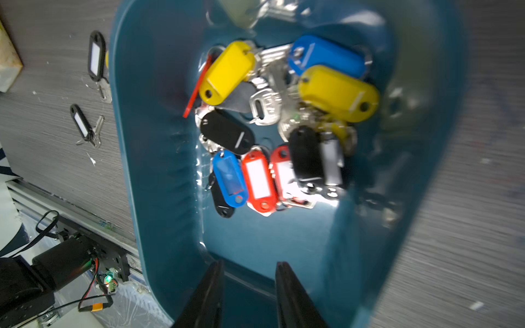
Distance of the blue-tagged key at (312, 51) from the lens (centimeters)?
Roughly 9.9 centimeters

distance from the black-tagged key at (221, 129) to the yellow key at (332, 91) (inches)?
Roughly 3.1 inches

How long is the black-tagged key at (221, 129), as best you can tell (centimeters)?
Roughly 4.3 centimeters

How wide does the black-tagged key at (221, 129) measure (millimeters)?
Roughly 21 millimeters

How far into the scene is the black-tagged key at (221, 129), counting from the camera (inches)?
Roughly 5.6 inches

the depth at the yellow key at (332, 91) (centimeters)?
Roughly 10.2 centimeters

